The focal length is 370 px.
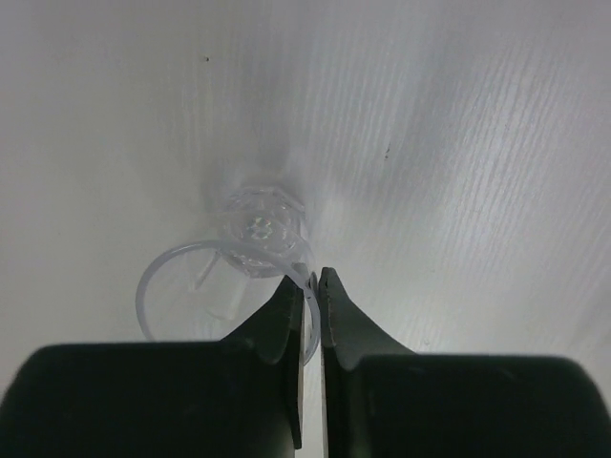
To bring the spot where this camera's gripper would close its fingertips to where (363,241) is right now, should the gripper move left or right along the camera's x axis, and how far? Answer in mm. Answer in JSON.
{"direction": "right", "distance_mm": 26}

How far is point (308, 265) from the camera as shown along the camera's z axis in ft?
0.642

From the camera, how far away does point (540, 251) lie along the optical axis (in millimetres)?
181

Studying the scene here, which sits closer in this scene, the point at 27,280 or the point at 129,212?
the point at 129,212

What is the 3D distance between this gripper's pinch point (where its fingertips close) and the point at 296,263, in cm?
3.7

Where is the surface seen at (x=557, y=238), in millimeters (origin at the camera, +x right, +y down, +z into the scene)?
(118, 4, 177)

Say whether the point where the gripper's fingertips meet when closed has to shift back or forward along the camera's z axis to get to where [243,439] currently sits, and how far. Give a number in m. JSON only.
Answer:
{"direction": "back", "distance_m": 0.113}

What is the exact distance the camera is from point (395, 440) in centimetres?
2.9

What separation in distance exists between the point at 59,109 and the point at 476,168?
19.4cm

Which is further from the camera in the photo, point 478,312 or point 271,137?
point 478,312

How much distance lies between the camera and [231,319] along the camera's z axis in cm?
22.2

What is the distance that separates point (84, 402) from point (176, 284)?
0.630ft

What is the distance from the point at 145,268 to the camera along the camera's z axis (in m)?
0.214

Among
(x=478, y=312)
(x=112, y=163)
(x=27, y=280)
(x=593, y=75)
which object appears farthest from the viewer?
(x=27, y=280)

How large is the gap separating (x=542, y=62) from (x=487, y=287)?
0.358 ft

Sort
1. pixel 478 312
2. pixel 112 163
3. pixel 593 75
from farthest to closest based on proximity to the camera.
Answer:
1. pixel 478 312
2. pixel 112 163
3. pixel 593 75

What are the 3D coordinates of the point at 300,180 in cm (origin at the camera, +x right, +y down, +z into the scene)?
(-0.5, -2.3, 17.7)

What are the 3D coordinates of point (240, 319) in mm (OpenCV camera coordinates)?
(-42, 53, 222)

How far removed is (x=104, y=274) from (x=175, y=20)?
0.148 meters

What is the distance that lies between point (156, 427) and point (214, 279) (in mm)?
182

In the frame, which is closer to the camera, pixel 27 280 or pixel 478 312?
pixel 478 312

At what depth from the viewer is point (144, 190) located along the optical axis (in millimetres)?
189

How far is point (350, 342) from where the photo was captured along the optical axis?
7.7 centimetres

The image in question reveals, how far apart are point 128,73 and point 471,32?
0.142m

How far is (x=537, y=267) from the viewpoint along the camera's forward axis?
186 millimetres

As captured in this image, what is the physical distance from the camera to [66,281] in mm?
226

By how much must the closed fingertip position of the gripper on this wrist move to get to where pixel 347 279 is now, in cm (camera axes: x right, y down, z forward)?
(1.9, 0.8, 5.3)
